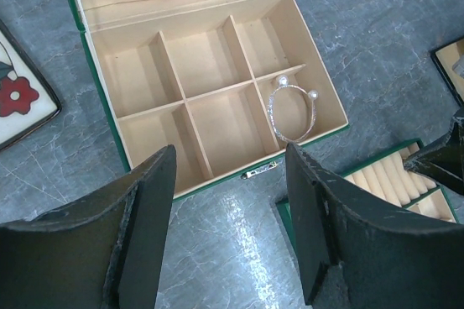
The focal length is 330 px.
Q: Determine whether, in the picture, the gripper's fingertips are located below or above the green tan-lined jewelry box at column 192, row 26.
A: In the picture, the gripper's fingertips are below the green tan-lined jewelry box at column 192, row 26.
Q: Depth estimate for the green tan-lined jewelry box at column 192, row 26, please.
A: Its depth is about 0.362m.
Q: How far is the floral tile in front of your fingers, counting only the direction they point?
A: 0.119m.
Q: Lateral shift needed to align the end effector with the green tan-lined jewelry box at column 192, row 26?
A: 0.043m to the left, roughly.
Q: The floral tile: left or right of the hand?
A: Left, no doubt.
